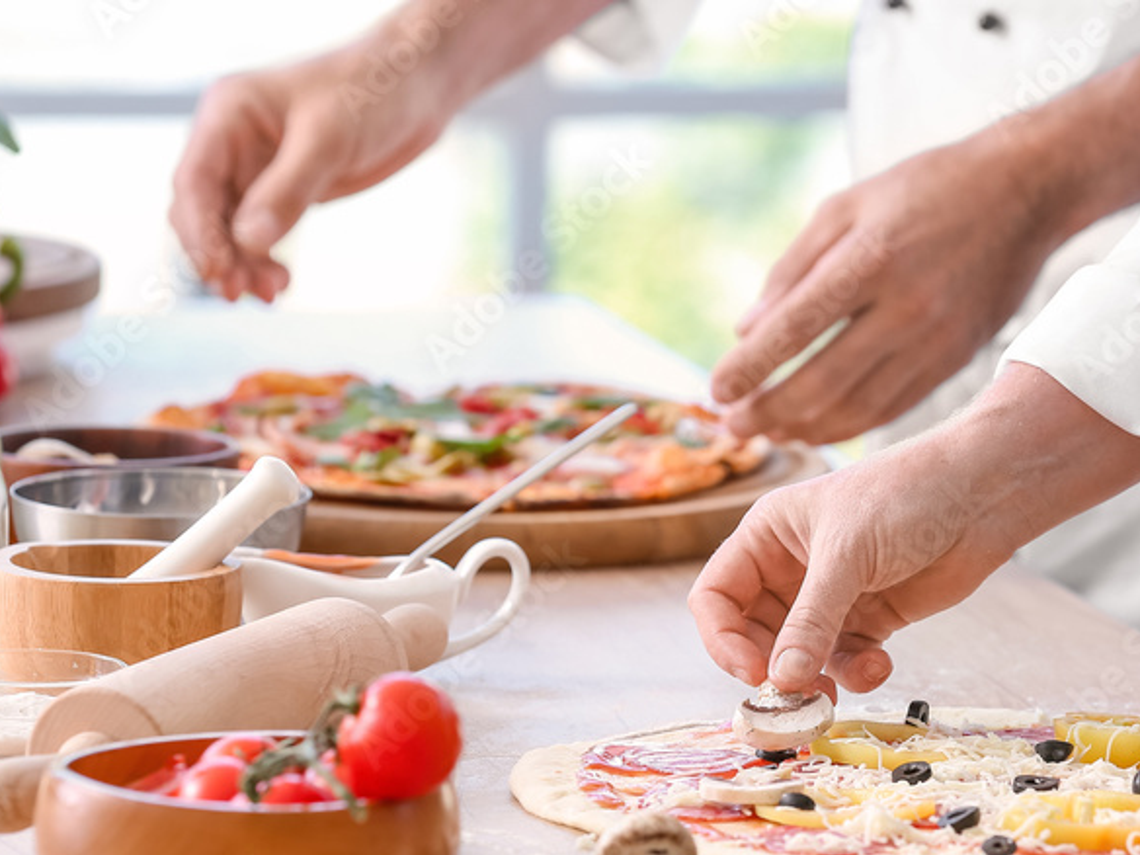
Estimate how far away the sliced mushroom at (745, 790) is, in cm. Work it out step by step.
Opposite edges: (698, 785), (802, 789)
Physical span ≈ 3.7 cm
Span in the image = sqrt((802 - 698)^2 + (789 - 785)^2) = 104 px
Focal length ≈ 5030 px
Distance = focal length * physical span / span in the image = 5030 * 3.7 / 104 = 179.0 cm
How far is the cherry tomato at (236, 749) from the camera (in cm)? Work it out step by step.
Opposite edges: (198, 760), (274, 744)
Physical span ≈ 2.6 cm
Span in the image = sqrt((274 - 198)^2 + (760 - 744)^2) = 78 px
Distance = focal length * physical span / span in the image = 5030 * 2.6 / 78 = 167.7 cm
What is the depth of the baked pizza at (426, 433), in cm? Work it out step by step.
Opposite edges: (157, 422), (772, 449)
Physical span ≈ 29.6 cm
Span in the image = sqrt((772 - 157)^2 + (449 - 422)^2) = 616 px
Distance = focal length * physical span / span in the image = 5030 * 29.6 / 616 = 241.7 cm
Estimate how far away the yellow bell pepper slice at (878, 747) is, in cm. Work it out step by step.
Opposite edges: (810, 744), (946, 751)
Physical span ≈ 5.1 cm
Span in the image = sqrt((946 - 810)^2 + (751 - 744)^2) = 136 px
Distance = focal length * physical span / span in the image = 5030 * 5.1 / 136 = 188.6 cm
